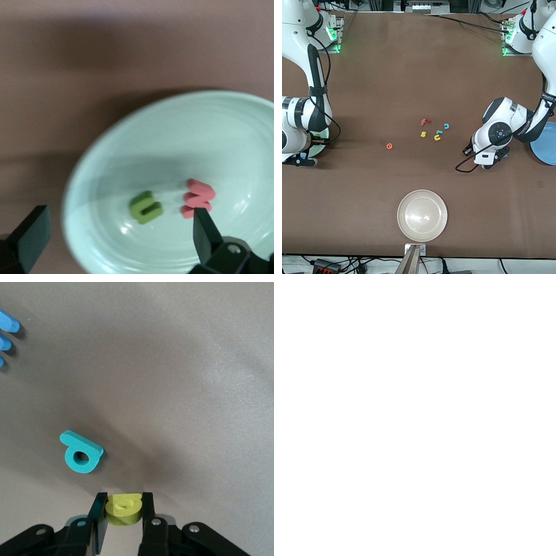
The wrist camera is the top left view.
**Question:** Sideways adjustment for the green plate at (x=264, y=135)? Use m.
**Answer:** Right: 0.106 m.

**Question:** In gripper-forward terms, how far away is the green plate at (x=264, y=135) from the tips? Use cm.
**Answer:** 2.5 cm.

